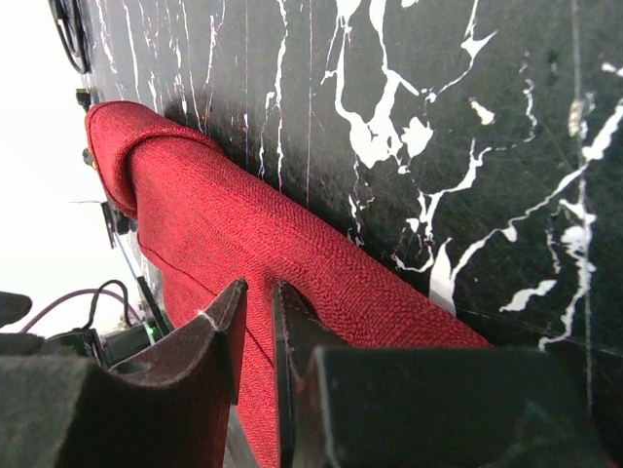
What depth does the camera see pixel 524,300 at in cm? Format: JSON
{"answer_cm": 7.5}
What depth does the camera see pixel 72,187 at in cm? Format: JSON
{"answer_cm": 62.0}
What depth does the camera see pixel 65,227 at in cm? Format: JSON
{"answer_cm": 64.6}
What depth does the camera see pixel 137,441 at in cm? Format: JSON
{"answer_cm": 4.4}
